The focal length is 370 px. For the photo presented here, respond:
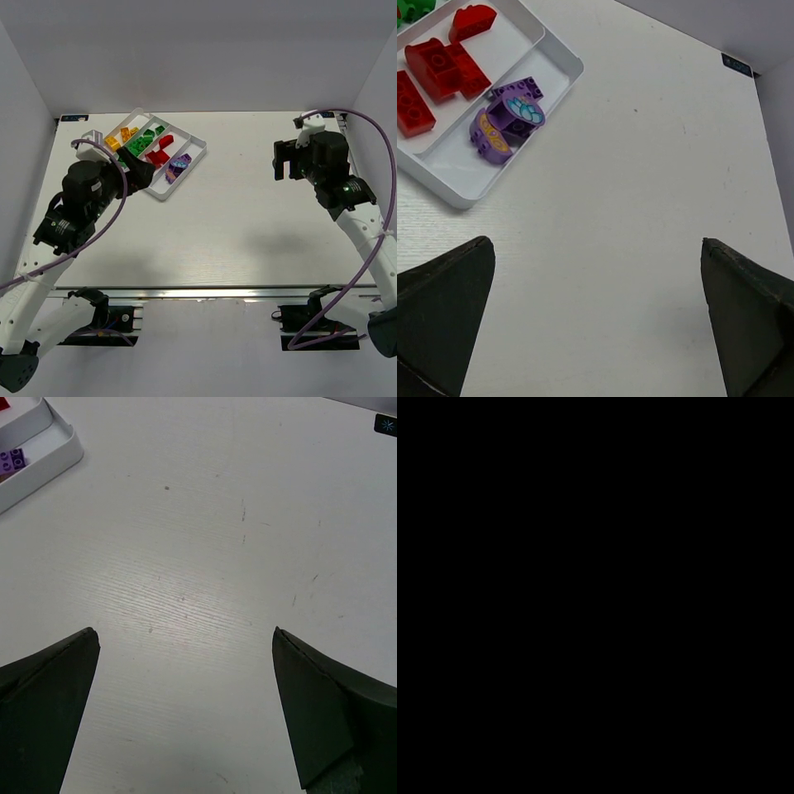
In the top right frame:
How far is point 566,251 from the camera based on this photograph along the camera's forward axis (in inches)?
19.01

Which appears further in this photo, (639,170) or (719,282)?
(639,170)

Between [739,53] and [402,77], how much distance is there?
0.724 m

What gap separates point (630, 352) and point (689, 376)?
11.3 cm

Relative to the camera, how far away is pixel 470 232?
0.425 m

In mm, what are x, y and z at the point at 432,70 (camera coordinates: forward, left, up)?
(403, 173, 136)

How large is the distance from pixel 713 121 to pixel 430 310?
724 mm

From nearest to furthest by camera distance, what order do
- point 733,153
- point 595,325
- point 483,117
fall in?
point 483,117 < point 595,325 < point 733,153

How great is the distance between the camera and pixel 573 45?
1.928 ft

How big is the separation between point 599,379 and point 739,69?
2.399 feet

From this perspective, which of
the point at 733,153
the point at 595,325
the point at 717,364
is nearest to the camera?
the point at 595,325

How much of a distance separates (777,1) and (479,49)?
1.877 feet

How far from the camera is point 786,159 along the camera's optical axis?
85.2cm

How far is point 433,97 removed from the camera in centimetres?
42.8

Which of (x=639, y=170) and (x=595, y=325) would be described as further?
(x=639, y=170)

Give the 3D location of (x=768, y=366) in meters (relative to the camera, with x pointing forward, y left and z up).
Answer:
(0.083, -0.040, -0.039)

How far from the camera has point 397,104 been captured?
397 millimetres

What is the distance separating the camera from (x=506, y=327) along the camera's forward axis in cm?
41.7

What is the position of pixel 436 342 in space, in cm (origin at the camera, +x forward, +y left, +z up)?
(10.2, 4.3, -3.9)

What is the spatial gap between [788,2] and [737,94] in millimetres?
194

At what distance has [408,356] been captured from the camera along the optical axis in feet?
0.291

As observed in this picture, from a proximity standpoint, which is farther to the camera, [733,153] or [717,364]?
[733,153]

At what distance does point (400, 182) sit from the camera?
0.400 meters
